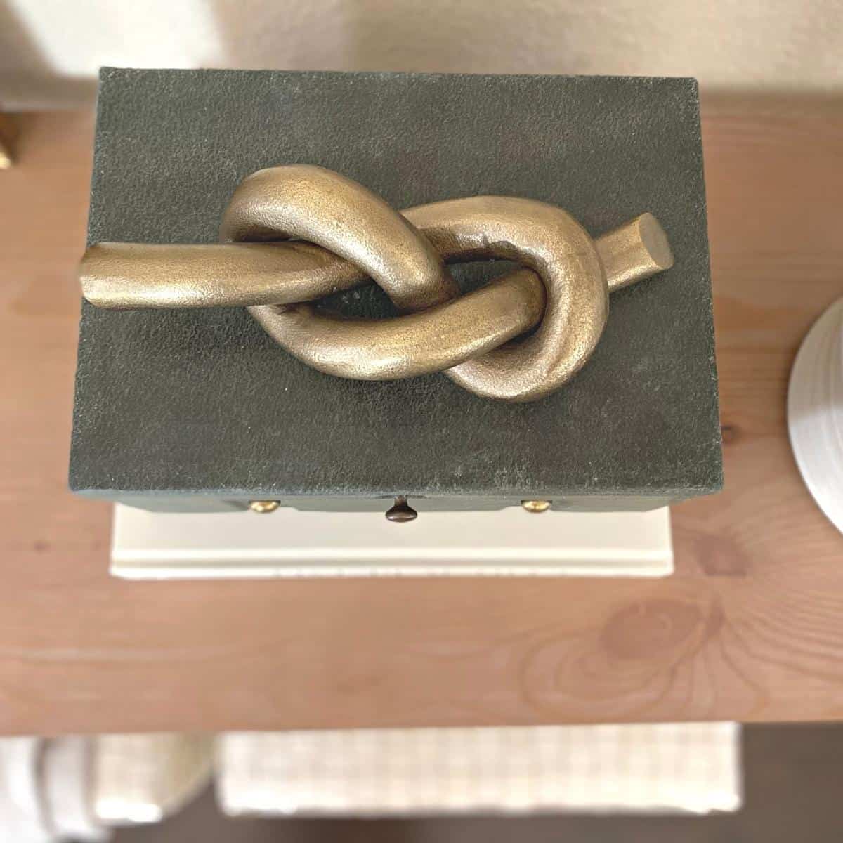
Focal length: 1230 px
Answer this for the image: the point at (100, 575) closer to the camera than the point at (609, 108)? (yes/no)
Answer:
no
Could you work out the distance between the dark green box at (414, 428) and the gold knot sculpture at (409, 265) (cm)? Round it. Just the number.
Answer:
8
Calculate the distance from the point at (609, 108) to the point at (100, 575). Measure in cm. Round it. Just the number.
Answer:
33
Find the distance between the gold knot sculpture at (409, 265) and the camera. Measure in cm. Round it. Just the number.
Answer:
44
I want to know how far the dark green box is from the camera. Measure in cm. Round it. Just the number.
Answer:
49
